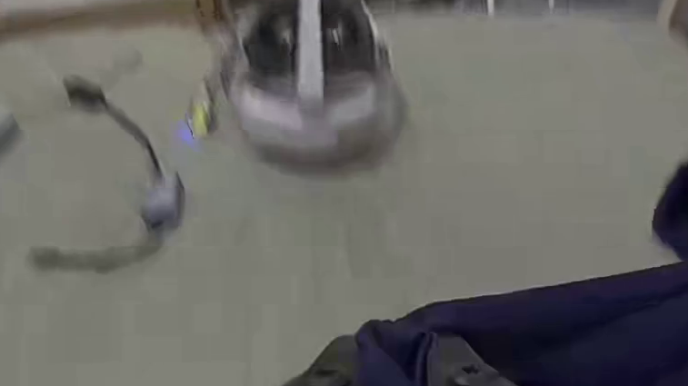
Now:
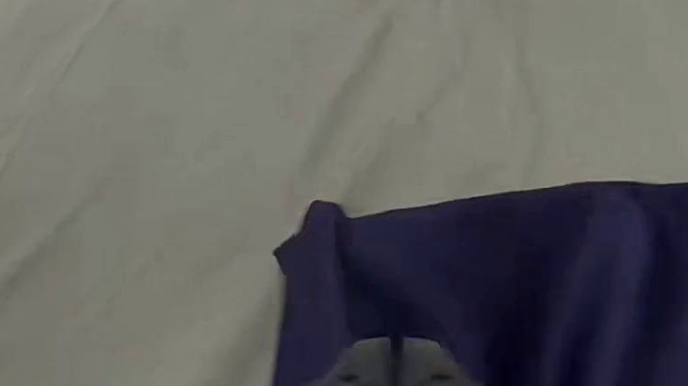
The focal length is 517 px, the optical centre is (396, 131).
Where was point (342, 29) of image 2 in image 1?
out of view
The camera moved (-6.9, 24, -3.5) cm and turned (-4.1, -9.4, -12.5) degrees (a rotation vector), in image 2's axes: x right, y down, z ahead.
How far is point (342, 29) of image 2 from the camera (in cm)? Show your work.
Same point in image 1: out of view, so can't triangulate
Estimated depth: about 40.4 cm
